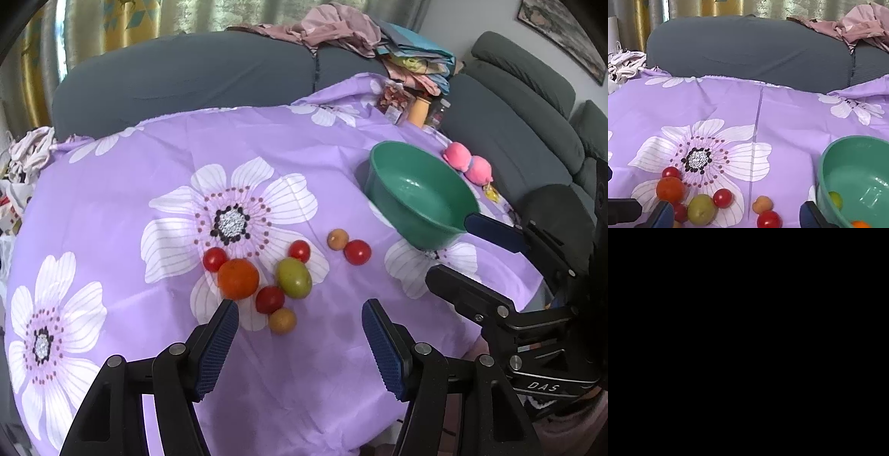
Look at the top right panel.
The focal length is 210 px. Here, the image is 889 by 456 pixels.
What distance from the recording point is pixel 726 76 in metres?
0.69

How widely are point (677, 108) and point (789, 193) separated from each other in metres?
0.34

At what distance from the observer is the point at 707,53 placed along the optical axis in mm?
691

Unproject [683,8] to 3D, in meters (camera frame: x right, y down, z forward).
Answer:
(-0.343, -0.604, 1.000)

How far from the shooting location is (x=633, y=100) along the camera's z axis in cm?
51.9

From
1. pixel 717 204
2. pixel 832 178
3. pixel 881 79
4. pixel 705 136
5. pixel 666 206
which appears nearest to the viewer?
pixel 666 206

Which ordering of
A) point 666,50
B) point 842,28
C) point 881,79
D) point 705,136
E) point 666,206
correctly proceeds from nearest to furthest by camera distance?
point 666,206 < point 705,136 < point 881,79 < point 842,28 < point 666,50

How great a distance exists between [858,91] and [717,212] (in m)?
0.56

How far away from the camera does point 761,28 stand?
2.160 feet

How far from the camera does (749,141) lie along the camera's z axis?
13.79 inches

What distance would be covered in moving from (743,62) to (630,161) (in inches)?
19.07

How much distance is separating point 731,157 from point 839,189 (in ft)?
0.61

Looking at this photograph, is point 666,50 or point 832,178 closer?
point 832,178

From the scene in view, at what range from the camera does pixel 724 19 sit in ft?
2.30

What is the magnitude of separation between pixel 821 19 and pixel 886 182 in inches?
34.97

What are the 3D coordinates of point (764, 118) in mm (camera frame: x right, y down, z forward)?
(36, 10, 459)

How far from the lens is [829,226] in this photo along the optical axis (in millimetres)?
80

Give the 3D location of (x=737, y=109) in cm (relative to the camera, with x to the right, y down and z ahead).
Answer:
(-2.5, -1.1, 48.3)

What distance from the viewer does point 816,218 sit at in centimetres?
8.8

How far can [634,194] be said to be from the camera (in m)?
0.25

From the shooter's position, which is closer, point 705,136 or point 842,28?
point 705,136

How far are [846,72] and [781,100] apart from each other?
270 mm

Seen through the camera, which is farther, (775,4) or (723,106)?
(775,4)
